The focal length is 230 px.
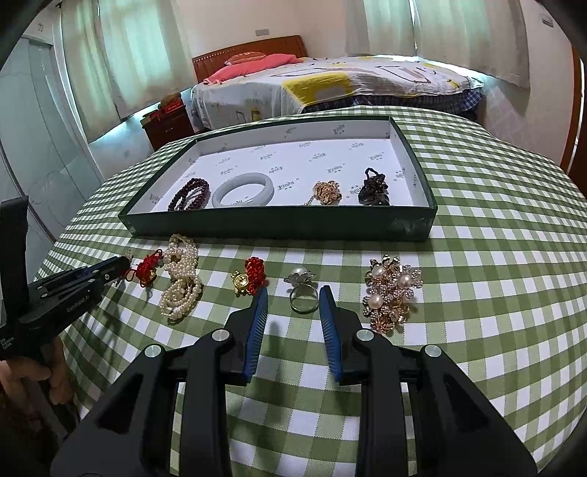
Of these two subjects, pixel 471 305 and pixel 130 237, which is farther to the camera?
pixel 130 237

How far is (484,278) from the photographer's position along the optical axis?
0.404 ft

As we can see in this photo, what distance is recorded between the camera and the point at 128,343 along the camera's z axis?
0.137m

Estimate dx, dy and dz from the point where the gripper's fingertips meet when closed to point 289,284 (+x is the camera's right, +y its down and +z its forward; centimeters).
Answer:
(-0.4, -0.3, 2.8)

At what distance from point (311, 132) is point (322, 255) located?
22.3cm

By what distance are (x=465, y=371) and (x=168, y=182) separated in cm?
40.1

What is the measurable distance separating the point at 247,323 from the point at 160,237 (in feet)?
0.658

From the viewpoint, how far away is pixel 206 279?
6.85 inches

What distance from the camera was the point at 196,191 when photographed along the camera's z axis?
0.905 feet

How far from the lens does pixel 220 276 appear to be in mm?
173

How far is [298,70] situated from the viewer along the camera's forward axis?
76.8cm

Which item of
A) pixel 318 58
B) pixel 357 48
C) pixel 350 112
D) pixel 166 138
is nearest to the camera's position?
pixel 350 112

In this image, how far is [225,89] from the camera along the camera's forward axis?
92.1 cm

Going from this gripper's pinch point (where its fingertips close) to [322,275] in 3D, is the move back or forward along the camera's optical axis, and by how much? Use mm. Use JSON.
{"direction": "forward", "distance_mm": 29}

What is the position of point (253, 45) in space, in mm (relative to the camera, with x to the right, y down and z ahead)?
(-460, -2192, 1872)

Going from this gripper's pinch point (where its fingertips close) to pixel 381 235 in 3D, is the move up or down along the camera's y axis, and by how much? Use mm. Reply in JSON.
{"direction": "up", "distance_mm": 38}

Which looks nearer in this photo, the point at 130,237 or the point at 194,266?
the point at 194,266

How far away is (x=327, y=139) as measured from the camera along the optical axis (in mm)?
314

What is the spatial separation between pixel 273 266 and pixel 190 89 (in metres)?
2.539

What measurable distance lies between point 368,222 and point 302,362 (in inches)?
4.07

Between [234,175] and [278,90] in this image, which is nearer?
[234,175]

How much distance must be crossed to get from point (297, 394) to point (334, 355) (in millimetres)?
61

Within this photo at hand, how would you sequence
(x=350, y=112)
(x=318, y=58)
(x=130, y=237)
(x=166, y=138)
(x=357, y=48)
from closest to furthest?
(x=130, y=237), (x=350, y=112), (x=357, y=48), (x=166, y=138), (x=318, y=58)

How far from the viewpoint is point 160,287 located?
0.175m

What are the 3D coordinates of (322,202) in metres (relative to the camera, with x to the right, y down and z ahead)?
(0.027, -0.032, 0.209)

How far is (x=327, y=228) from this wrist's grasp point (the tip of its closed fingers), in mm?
62

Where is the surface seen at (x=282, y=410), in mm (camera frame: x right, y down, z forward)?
(-6, 95, 98)
